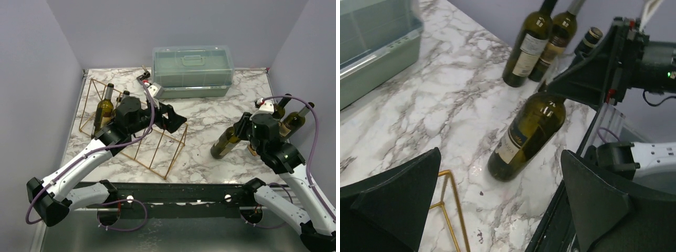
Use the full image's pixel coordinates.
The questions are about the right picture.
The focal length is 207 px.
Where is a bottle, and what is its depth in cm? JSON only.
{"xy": [526, 137], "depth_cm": 33.9}
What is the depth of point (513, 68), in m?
0.56
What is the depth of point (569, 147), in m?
0.58
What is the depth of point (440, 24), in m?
0.66
